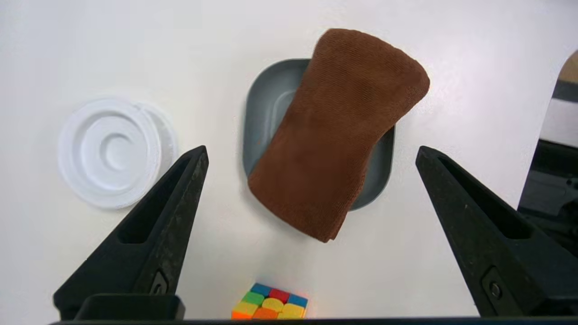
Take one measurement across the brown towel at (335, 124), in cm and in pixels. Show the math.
Actual size: about 16.0 cm
Edges: (278, 216), (387, 43)
Size in pixels = sqrt((387 - 278)^2 + (216 - 43)^2) = 204 px
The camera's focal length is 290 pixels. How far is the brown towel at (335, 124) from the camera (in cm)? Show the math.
Depth = focal length * actual size / size in pixels = 290 * 16.0 / 204 = 22.7 cm
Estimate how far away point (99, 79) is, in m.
0.31
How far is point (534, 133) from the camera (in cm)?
26.0
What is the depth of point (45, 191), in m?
0.32
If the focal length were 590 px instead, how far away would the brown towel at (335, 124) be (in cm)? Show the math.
Depth = focal length * actual size / size in pixels = 590 * 16.0 / 204 = 46.3 cm
